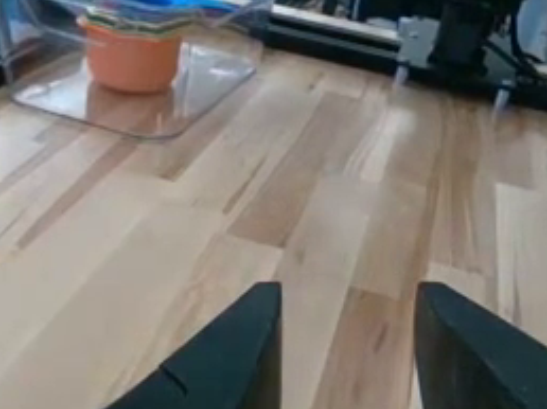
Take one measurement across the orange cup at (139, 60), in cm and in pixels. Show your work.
Real size ≈ 6.6 cm
Edges: (87, 53), (176, 66)
Size in the image = √((176 - 87)² + (66 - 53)²) = 90 px
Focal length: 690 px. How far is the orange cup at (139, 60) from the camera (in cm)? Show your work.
Distance = focal length × real size / size in the image = 690 × 6.6 / 90 = 50.6 cm
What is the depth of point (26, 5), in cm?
50.9
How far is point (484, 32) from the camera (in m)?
0.704
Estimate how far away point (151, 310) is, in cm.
35.6
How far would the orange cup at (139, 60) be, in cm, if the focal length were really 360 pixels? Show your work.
Distance = focal length × real size / size in the image = 360 × 6.6 / 90 = 26.4 cm
